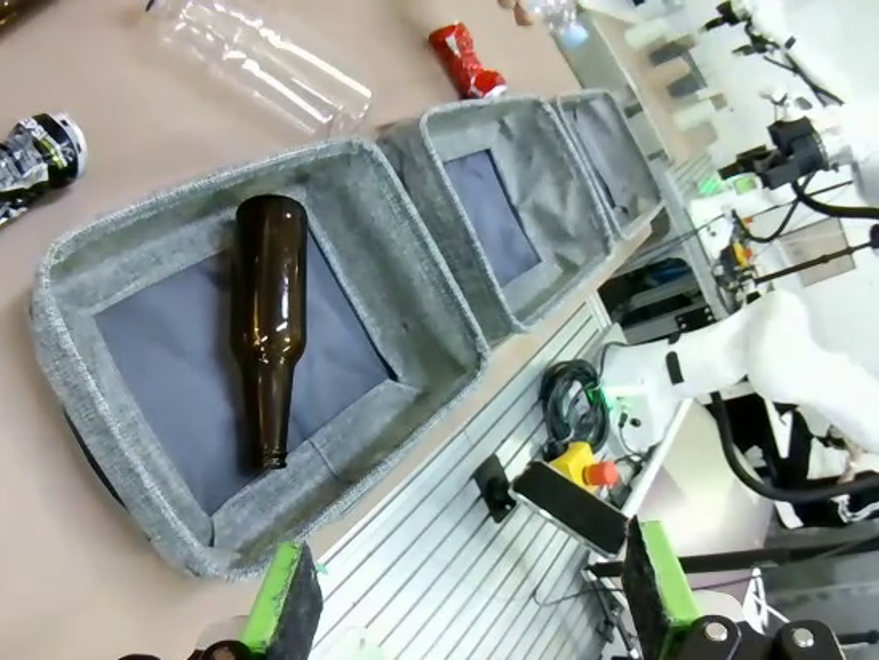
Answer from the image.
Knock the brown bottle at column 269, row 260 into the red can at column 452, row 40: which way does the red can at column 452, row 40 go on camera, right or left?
right

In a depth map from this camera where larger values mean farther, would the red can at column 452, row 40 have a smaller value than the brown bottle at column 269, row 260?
no

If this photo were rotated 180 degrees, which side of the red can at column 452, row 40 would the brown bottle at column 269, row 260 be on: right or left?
right

